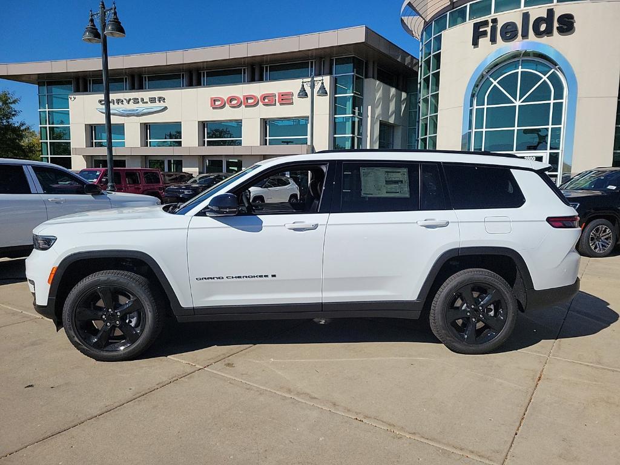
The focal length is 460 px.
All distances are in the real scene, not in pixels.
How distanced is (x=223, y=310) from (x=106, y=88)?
1069 centimetres

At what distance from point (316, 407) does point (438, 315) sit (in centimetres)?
143

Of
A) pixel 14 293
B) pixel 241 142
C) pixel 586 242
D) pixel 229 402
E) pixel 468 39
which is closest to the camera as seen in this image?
pixel 229 402

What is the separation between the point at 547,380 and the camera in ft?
12.0

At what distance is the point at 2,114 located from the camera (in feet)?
104

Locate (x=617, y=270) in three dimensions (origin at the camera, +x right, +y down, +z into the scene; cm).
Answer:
(526, 65, 789)

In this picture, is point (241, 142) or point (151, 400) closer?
point (151, 400)

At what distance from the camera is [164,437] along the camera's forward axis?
2.83 metres

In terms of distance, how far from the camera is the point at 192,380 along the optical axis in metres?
3.58

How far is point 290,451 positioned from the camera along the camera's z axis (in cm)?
270

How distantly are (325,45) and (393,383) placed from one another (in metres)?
29.0

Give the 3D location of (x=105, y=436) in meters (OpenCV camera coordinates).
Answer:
(-1.25, 1.25, 2.84)

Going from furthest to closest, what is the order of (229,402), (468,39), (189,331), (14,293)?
(468,39) → (14,293) → (189,331) → (229,402)

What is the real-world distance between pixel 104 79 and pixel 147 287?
10.8 m

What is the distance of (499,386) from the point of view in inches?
139

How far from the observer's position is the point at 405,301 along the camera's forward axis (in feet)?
13.1

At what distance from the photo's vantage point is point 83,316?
3820 millimetres

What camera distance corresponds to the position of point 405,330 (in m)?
4.75

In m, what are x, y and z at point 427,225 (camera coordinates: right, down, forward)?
(0.99, -0.06, 3.91)

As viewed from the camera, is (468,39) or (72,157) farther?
(72,157)

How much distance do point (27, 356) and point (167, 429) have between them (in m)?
1.93

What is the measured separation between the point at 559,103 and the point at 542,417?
20.9 m
